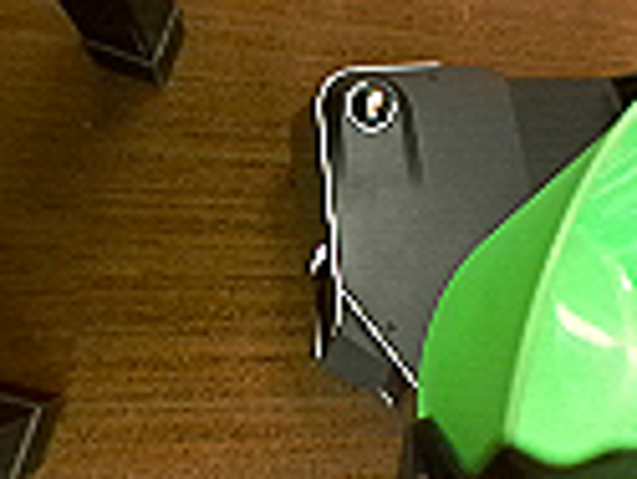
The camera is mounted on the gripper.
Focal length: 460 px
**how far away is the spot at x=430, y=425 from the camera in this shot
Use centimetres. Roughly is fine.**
16 centimetres

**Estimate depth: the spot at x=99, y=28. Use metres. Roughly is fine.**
0.66 metres

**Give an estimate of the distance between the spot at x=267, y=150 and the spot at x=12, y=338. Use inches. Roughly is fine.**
18 inches

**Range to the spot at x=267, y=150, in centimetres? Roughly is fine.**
77 centimetres

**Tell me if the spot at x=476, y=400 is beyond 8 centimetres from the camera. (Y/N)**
Y

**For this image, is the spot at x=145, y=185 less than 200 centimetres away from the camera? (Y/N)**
Y

